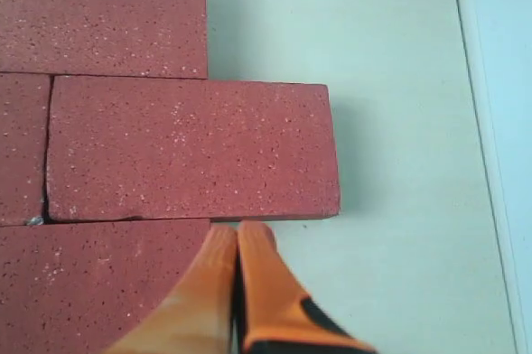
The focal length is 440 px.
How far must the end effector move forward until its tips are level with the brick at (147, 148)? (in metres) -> 0.232 metres
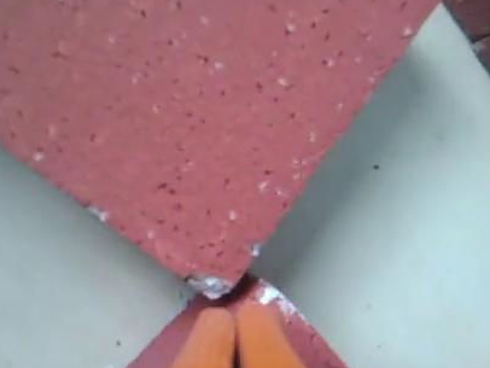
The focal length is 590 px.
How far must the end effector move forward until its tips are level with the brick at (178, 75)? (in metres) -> 0.047 metres
